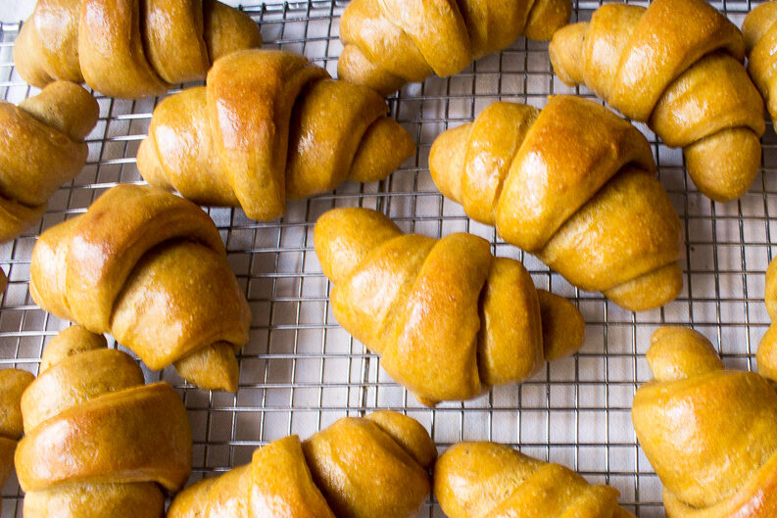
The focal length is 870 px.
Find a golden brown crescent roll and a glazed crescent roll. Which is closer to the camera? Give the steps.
Golden brown crescent roll: at (765, 474), depth ~ 29.4 cm
Glazed crescent roll: at (269, 134), depth ~ 32.8 cm
Compare the depths: 29.4 < 32.8
Answer: golden brown crescent roll
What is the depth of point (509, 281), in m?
0.32
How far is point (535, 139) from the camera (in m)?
0.32
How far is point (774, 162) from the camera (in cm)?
37.0
